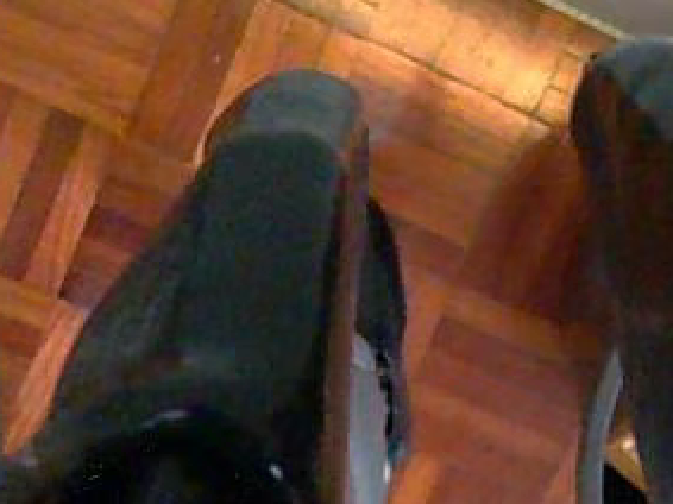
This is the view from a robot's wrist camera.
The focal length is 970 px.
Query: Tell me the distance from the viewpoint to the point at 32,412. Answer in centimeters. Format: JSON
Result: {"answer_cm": 71.0}
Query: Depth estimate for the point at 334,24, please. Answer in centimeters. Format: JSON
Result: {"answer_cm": 64.2}
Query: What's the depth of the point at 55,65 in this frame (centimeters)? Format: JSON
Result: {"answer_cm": 66.9}
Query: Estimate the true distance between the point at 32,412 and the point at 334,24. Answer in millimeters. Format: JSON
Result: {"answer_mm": 342}
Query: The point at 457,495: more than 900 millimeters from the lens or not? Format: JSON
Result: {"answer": false}
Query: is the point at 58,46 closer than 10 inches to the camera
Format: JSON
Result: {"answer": false}
